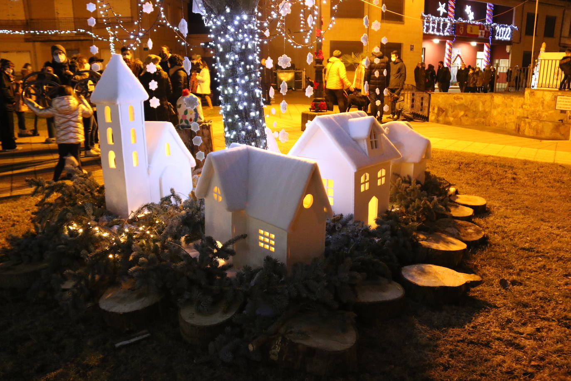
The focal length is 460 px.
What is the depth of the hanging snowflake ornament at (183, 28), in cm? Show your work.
Opposite edges: (182, 18), (184, 37)
Physical size ≈ 23.2 cm
Size in the image = √((184 - 182)² + (37 - 18)²) = 19 px
Depth = focal length × physical size / size in the image = 460 × 23.2 / 19 = 561.7 cm
